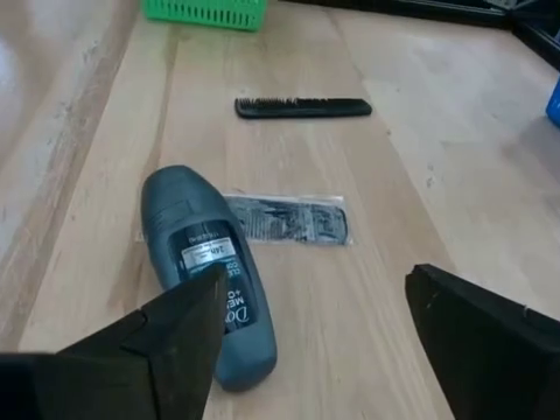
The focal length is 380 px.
### Along the camera's optical axis, how much farther is the spot at pixel (492, 120) than the spot at pixel (419, 214), in m?
0.112 m

### how far behind the spot at pixel (267, 366), depth-wise, is the spot at pixel (370, 314), in m?
0.045 m

### Tell me how far into the scene the spot at pixel (333, 100) sits, measured from the camera. (Unit: m)
0.349 m

### What is the depth value of the spot at pixel (557, 104), in m?
0.387 m

### Give me the range from the camera to the spot at pixel (314, 320). (Unit: m)
0.198 m

